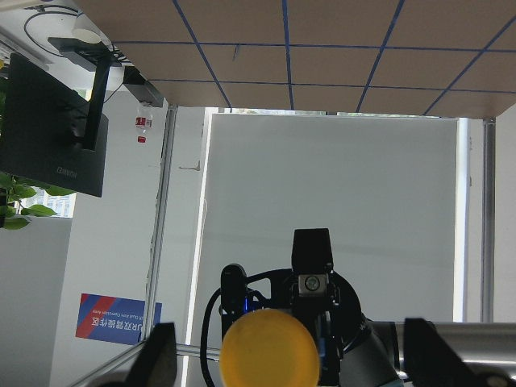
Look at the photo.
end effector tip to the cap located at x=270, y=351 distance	12 mm.
